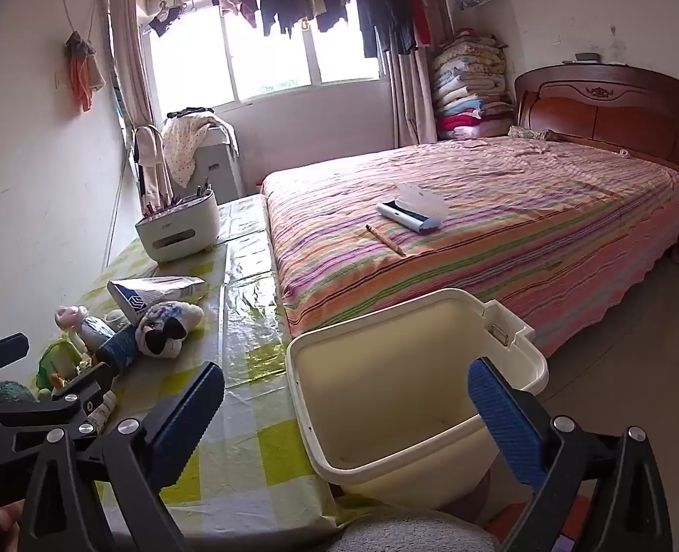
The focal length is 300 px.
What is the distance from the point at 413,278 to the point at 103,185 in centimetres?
147.9

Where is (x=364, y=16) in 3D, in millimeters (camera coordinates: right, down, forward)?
(202, -2199, 1861)

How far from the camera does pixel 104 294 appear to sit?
0.568 metres

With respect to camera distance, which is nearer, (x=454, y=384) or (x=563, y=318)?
(x=454, y=384)

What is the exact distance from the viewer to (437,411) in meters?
0.380

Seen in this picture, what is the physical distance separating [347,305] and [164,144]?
212.8cm

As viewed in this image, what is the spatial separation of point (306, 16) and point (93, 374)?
257.6cm

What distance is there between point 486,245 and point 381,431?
33.6 cm

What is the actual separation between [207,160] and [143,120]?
0.640 meters

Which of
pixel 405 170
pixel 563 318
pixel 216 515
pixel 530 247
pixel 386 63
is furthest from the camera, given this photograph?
pixel 386 63

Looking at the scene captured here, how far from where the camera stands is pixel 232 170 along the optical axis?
208.7cm

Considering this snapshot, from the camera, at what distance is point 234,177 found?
2122mm

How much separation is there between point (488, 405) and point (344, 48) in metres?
3.243

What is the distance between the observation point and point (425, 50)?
7.392 feet

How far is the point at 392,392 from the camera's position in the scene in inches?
14.17

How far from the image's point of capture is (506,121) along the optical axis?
2.096 meters

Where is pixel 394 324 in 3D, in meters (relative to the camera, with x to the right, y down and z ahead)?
(0.060, 0.054, 0.331)

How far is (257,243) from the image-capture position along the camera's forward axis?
2.076ft

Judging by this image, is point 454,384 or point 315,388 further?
point 454,384

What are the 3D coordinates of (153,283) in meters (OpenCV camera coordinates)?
(-0.274, 0.011, 0.387)

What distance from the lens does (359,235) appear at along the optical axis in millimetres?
542

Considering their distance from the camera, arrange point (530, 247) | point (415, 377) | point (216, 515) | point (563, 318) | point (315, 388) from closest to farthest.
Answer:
1. point (216, 515)
2. point (315, 388)
3. point (415, 377)
4. point (530, 247)
5. point (563, 318)

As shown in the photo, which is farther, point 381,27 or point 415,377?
point 381,27
